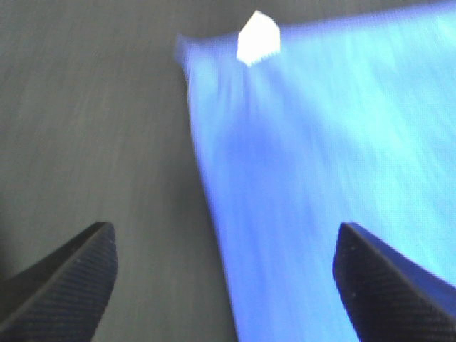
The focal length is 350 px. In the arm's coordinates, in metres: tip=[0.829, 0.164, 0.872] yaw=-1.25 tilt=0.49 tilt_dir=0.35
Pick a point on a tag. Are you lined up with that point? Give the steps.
Tag: at (256, 37)
Spot straight below the gripper: (224, 222)
Error right in the image: about 0.023 m
Error up in the image: about 0.142 m
Image right, in the arm's axes = (cos(yaw), sin(yaw)) = (cos(-1.25), sin(-1.25)) = (0.315, -0.949)
Image up, in the arm's axes = (-sin(yaw), cos(yaw)) = (0.949, 0.315)
Move = error right * image right + error up * image up = 0.023 * (0.315, -0.949) + 0.142 * (0.949, 0.315) = (0.142, 0.023) m
New position = tip + move = (0.829, 0.164) + (0.142, 0.023) = (0.971, 0.187) m
Length of the move = sqrt(0.142^2 + 0.023^2) = 0.144 m
Lined up (within 0.02 m)? 0.144 >= 0.02, so no
